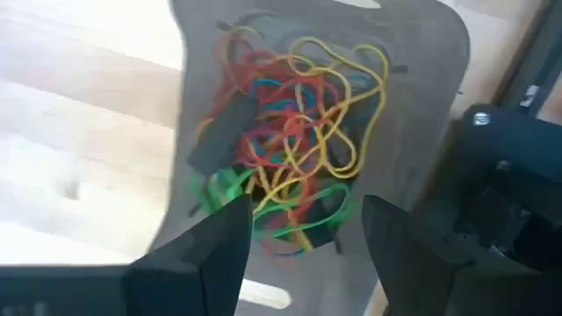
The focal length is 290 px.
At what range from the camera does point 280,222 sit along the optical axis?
214 mm

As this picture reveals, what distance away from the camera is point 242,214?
0.09 metres

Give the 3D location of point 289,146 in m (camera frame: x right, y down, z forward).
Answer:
(0.006, -0.007, 0.190)

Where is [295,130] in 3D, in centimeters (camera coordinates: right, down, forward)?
(1.0, -1.7, 19.0)

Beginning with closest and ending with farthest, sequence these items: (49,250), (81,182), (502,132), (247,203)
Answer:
1. (247,203)
2. (502,132)
3. (81,182)
4. (49,250)

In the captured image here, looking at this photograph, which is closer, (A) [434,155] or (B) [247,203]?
(B) [247,203]

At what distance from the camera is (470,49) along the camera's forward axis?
0.631 ft

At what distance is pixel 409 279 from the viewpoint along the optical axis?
0.07 meters

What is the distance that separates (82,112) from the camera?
0.775ft

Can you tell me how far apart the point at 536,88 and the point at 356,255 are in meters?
0.17

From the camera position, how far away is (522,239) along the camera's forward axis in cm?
15.3

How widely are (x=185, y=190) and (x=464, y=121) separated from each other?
0.723 feet

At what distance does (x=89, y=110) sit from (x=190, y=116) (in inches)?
3.44

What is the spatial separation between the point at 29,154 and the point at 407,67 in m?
0.33

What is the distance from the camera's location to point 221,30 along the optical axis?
0.20 meters

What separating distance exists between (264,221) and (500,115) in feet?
0.57

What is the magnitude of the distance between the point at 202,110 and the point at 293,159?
87mm

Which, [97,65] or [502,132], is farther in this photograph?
[97,65]

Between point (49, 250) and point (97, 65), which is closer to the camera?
point (97, 65)

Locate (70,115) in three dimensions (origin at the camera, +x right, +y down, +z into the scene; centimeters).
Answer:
(-17.7, -3.4, 23.8)

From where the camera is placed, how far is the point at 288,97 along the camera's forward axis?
0.635ft

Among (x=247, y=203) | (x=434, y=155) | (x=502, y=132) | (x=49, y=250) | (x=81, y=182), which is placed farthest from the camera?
(x=49, y=250)

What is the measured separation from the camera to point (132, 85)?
22.5cm
